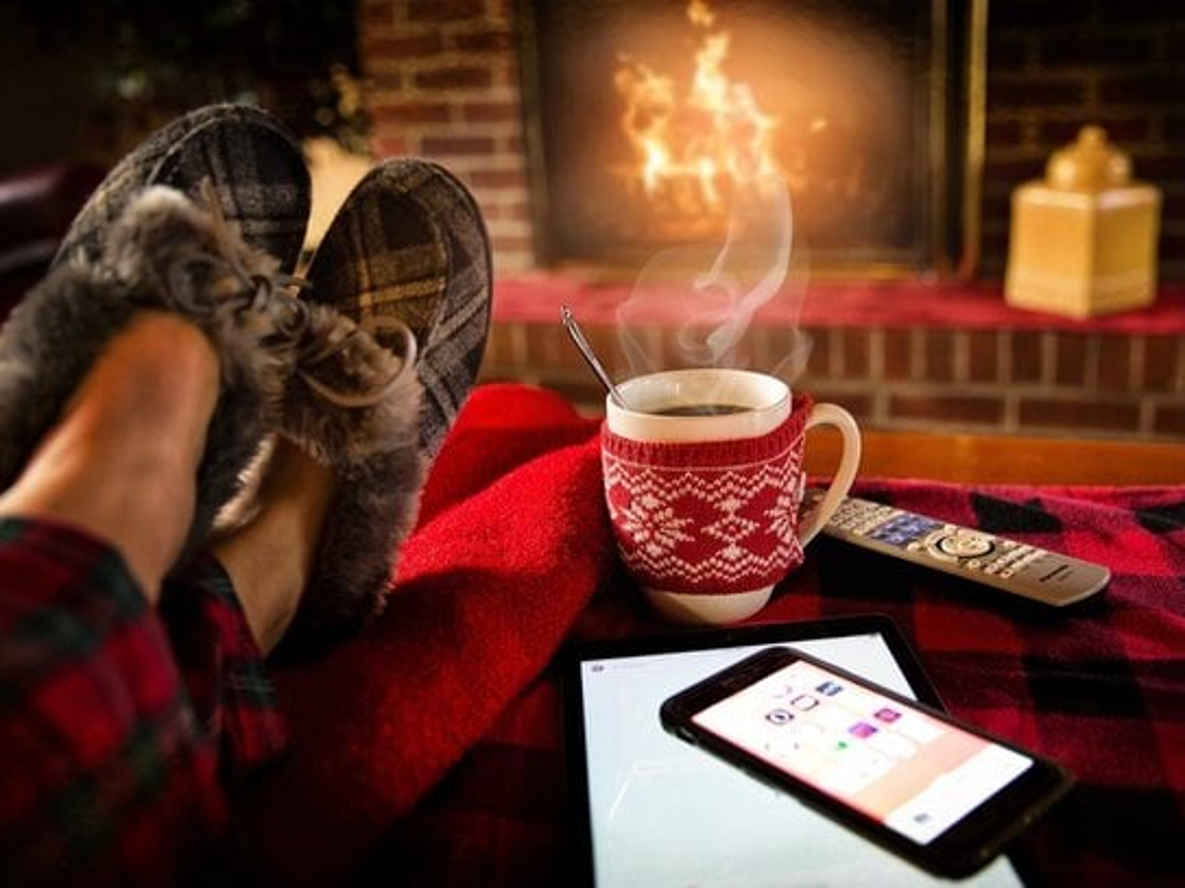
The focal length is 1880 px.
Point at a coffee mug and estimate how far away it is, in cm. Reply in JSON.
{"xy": [714, 487], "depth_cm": 83.9}
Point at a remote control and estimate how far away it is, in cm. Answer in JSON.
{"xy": [965, 553], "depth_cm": 90.2}
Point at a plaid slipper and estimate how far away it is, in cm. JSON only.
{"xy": [363, 461], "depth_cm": 85.3}
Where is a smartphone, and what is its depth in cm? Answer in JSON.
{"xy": [869, 756], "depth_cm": 73.2}
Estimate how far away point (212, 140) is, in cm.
94.3
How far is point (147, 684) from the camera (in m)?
0.687
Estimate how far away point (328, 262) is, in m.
0.967
